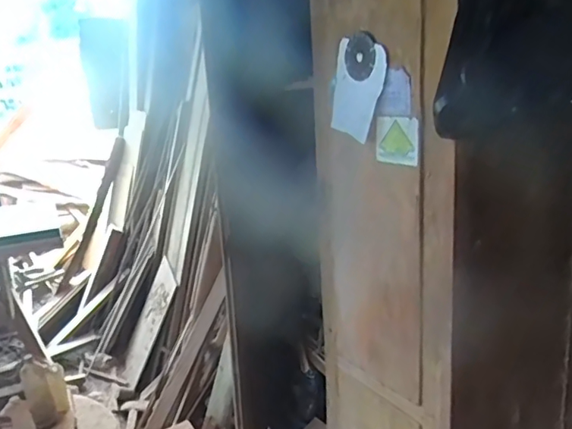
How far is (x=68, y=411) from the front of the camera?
2.271 m

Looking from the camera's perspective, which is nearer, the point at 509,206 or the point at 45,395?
the point at 509,206

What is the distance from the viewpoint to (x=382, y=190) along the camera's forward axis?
117.1 centimetres

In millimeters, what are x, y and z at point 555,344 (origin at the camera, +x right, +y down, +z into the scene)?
(645, 311, 1233)

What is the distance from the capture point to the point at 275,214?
1.909 m

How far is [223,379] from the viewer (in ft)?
6.700

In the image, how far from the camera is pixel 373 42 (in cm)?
116.6

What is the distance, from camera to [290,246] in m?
1.903

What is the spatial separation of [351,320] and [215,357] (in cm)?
114.6

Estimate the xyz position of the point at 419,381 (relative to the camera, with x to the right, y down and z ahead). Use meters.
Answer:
(0.300, 0.374, 1.154)

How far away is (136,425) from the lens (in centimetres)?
238.9

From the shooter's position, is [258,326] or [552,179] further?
[258,326]

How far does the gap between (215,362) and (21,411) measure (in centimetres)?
78.8

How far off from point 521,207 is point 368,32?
0.540 m

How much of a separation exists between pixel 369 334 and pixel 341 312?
0.380 feet

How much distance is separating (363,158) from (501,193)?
31.7cm

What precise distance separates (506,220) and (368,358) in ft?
1.577

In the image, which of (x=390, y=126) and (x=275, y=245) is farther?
(x=275, y=245)

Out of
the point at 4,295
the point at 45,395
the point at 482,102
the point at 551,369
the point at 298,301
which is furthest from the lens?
the point at 4,295

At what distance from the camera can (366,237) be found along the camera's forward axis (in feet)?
3.928

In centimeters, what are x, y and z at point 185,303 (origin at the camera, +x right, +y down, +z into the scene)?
(-48.0, 42.6, 246.3)

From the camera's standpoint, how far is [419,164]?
41.96 inches

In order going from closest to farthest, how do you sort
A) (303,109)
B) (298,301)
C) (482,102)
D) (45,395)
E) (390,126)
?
(482,102) → (390,126) → (303,109) → (298,301) → (45,395)
